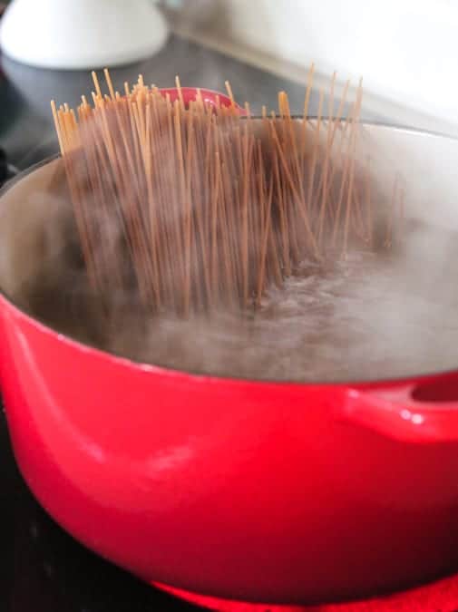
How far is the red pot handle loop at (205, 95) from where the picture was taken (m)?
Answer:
0.867 m.
